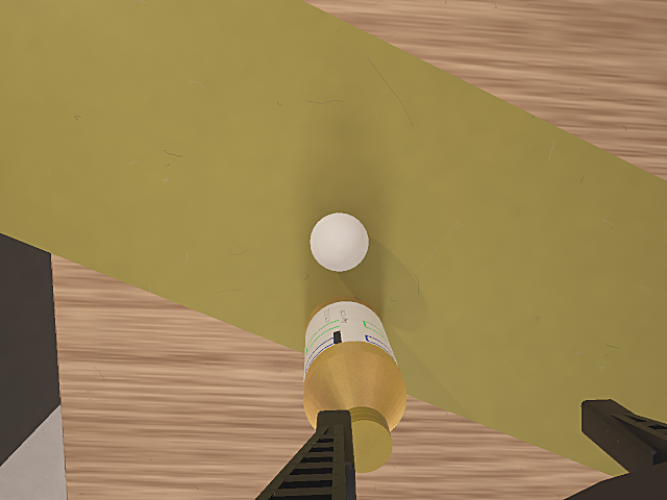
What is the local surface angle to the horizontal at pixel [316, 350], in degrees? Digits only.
90
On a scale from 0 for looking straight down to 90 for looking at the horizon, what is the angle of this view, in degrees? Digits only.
13
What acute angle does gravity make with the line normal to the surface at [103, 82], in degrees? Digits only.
0
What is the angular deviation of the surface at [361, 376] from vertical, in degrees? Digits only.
31
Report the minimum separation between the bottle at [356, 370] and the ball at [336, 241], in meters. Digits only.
0.027
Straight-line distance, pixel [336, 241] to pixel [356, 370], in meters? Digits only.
0.097
